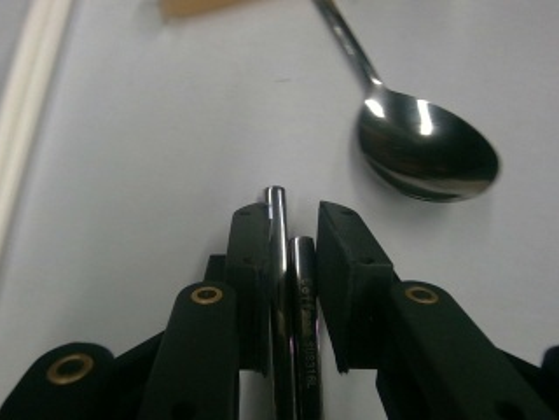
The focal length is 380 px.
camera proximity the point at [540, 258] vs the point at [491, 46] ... the point at [540, 258]
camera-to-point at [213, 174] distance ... 12.2 cm
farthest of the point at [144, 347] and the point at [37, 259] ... the point at [37, 259]
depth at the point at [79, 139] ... 12.4 cm
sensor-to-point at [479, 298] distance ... 11.2 cm
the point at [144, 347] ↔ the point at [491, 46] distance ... 15.8 cm
